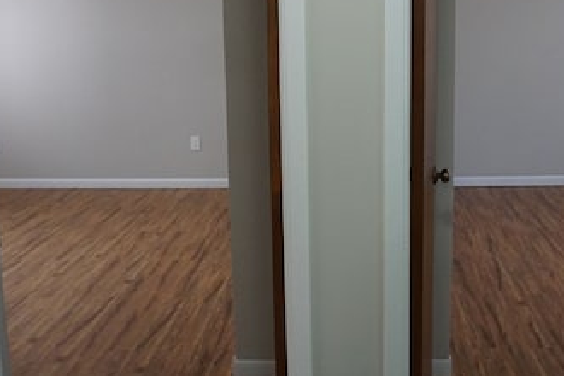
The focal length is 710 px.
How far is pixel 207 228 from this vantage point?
505 cm

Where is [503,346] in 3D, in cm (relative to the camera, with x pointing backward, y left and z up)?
(-321, -101, -72)

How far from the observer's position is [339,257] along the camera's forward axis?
1.86 meters

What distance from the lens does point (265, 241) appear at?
2958 mm

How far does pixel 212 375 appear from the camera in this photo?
10.3ft

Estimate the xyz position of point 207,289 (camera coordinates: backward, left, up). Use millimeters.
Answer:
(-3984, 391, -542)

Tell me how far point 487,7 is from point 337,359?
14.1ft

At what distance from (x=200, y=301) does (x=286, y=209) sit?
6.96ft

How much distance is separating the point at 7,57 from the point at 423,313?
5027mm

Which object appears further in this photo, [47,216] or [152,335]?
[47,216]

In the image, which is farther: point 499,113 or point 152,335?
point 499,113

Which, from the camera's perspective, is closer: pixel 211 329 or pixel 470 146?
pixel 211 329

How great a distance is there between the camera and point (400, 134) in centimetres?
176

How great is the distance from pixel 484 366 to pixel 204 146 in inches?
138

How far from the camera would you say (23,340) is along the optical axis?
352cm

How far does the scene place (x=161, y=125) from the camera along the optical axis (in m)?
6.02

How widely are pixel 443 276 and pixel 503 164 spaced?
127 inches

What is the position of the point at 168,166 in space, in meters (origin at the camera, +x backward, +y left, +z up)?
(-6.11, 0.94, 0.19)

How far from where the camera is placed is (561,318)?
3434 mm

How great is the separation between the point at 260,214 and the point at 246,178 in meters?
0.16

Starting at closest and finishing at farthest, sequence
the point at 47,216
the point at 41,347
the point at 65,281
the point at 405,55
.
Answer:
1. the point at 405,55
2. the point at 41,347
3. the point at 65,281
4. the point at 47,216

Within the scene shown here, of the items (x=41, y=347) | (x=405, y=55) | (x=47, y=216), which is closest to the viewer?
(x=405, y=55)

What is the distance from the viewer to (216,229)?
5.00 m
